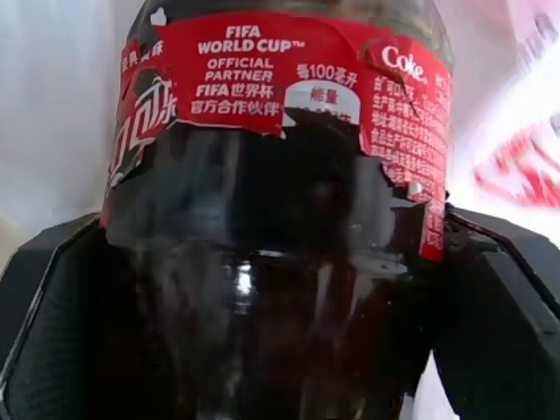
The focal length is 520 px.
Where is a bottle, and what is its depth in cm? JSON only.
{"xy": [275, 209], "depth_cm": 6.7}
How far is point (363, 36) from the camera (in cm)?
7.3
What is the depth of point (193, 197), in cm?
6.9
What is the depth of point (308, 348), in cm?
6.8
